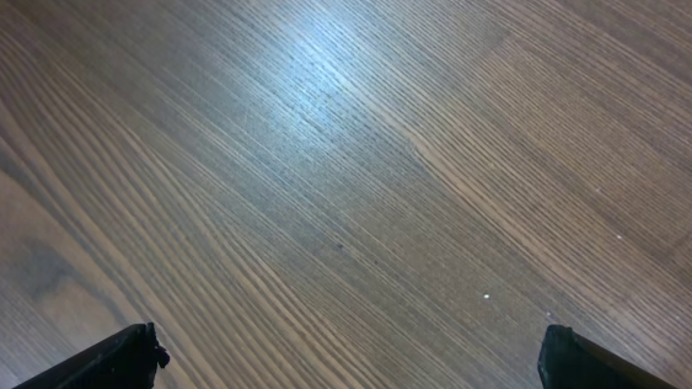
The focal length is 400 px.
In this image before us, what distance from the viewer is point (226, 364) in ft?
0.915

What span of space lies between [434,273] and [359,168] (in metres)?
0.086

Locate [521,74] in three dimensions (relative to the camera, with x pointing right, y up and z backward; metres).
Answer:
(0.114, 0.078, -0.257)

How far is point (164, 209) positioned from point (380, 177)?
6.30 inches

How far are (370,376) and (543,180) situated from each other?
170 mm

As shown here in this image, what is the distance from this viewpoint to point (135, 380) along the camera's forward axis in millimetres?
86

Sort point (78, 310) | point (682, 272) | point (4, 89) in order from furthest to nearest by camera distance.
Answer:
point (4, 89) → point (78, 310) → point (682, 272)

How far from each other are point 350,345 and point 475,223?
11.5 cm

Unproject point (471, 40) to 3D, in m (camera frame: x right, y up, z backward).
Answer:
(0.083, 0.102, -0.264)

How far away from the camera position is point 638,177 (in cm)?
24.2

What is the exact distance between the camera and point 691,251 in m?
0.235

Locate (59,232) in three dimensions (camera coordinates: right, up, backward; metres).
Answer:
(-0.221, -0.029, -0.308)

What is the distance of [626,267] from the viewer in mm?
240

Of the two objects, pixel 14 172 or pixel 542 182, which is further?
pixel 14 172

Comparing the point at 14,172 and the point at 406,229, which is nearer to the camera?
the point at 406,229

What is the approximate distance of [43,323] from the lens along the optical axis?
0.307m

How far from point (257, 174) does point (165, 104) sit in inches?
3.55

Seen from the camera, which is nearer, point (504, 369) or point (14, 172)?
point (504, 369)

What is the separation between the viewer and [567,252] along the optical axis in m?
0.246

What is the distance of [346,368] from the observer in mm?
265

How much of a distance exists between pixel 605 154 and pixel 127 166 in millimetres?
331

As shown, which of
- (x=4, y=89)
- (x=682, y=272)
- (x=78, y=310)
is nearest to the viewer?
(x=682, y=272)

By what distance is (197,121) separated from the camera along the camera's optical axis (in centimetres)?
29.3
